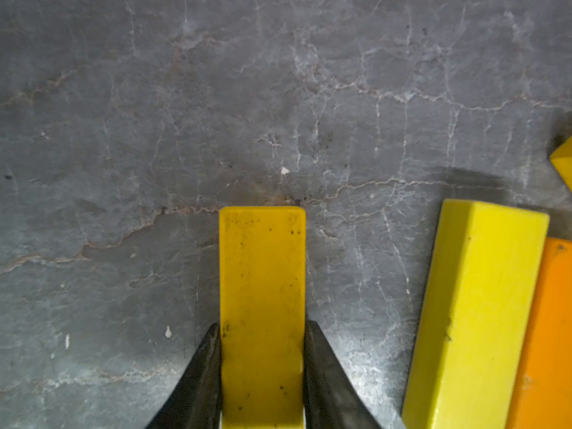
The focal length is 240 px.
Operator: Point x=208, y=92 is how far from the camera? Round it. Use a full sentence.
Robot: The image puts point x=208, y=92 at a depth of 0.09 meters.
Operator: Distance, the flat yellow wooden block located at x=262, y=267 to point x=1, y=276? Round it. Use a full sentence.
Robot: The estimated distance from point x=1, y=276 to the flat yellow wooden block located at x=262, y=267 is 0.10 meters.
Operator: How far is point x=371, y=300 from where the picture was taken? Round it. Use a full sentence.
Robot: From the viewpoint of this photo, point x=371, y=300 is 0.10 meters away.
